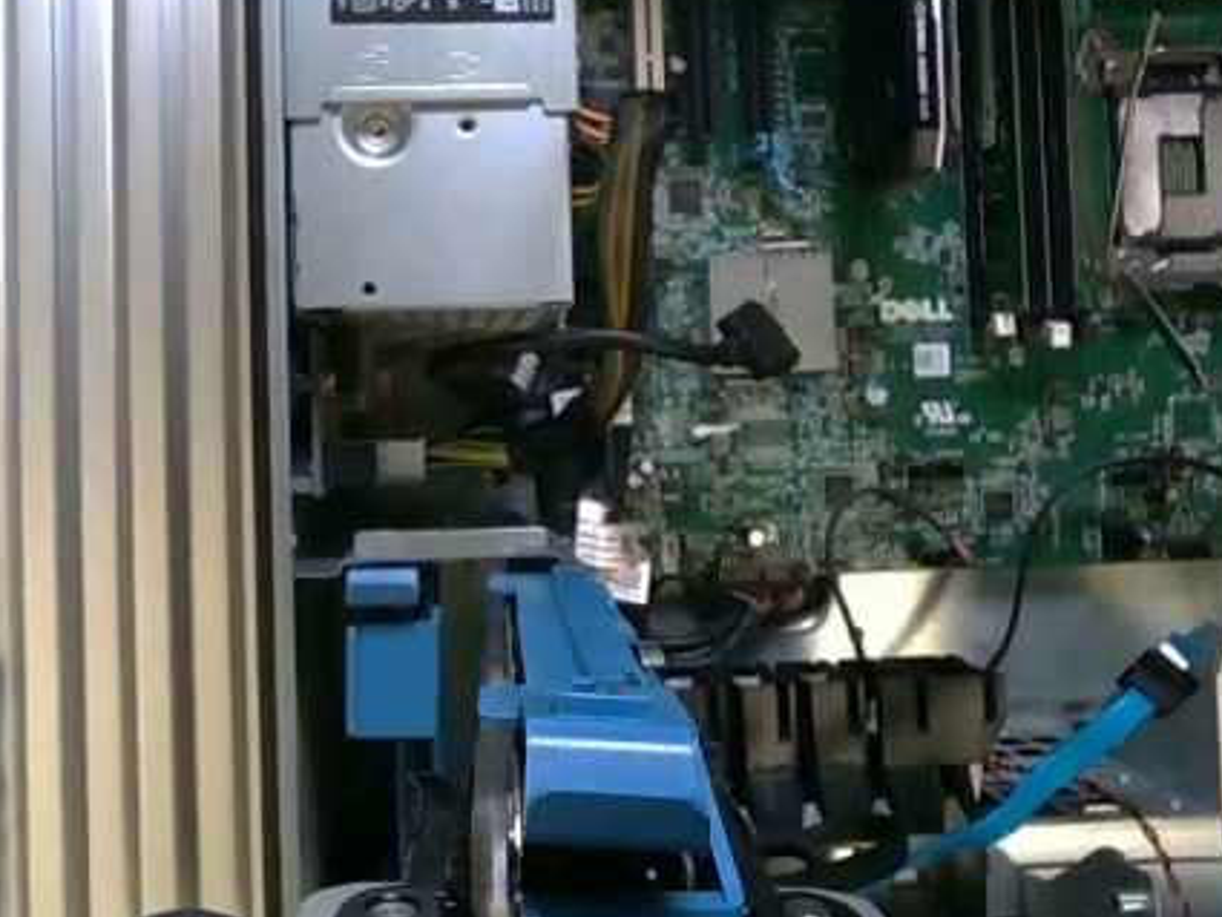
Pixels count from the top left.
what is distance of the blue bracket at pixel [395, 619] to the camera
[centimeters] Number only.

26.1

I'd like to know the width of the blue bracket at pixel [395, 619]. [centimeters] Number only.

2.1

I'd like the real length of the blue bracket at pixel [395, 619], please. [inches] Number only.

1.6

